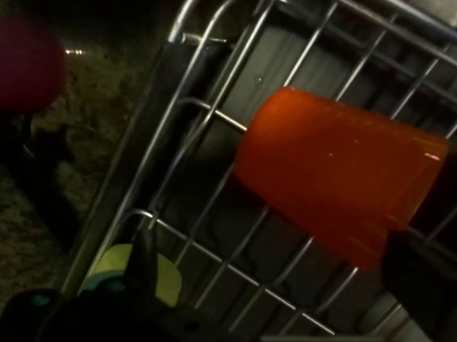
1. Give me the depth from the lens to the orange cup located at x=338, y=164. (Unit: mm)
198 mm.
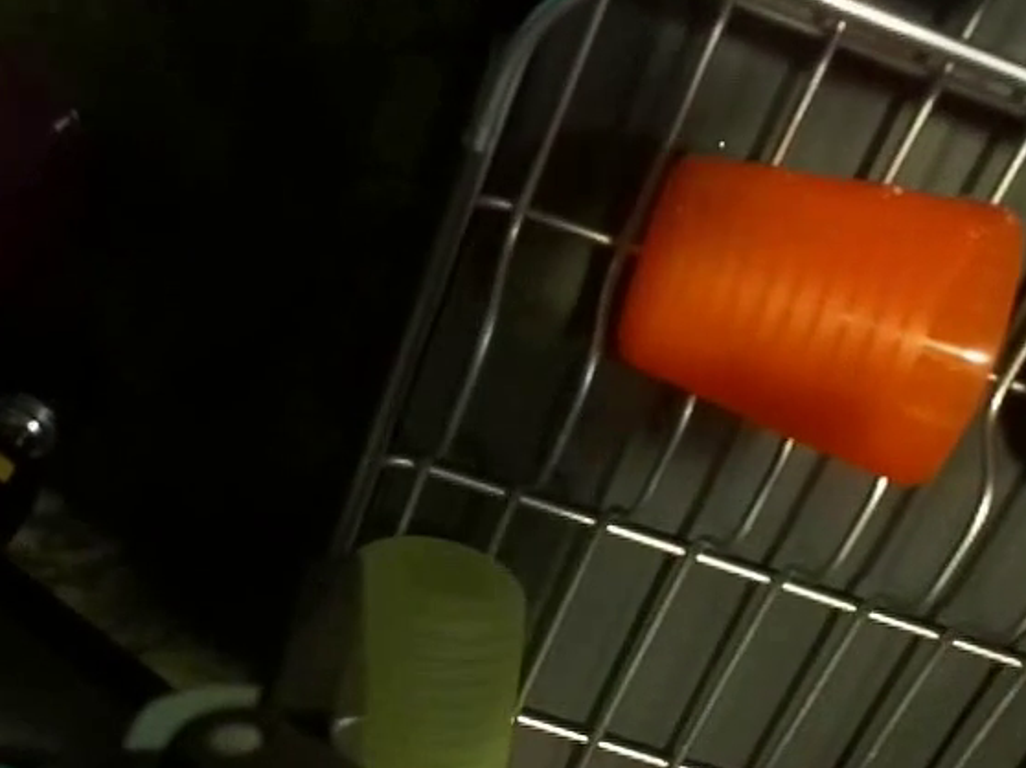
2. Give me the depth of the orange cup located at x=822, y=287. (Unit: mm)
329 mm.
